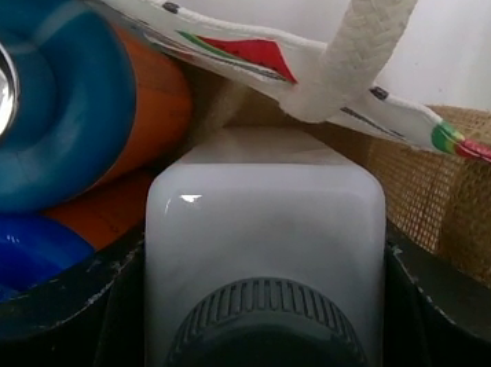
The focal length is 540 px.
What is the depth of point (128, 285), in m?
0.09
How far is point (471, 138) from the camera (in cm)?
12.4
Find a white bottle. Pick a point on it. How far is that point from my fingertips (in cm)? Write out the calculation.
Where the fingertips would meet: at (266, 208), depth ≈ 14.9 cm
White bottle: at (267, 223), depth ≈ 10.2 cm
Forward = object depth - fingertip depth = 10.2 - 14.9 = -4.7 cm
Right of the fingertips ≈ 0.1 cm
Down from the fingertips ≈ -0.3 cm
Total distance = √(forward² + right² + down²) = √((-4.7)² + 0.1² + (-0.3)²) = 4.7 cm
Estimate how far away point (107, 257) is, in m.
0.10
